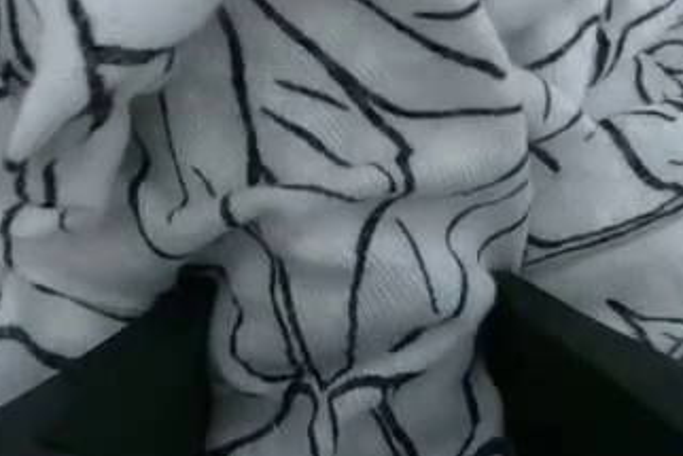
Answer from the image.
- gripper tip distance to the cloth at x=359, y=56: 46 mm
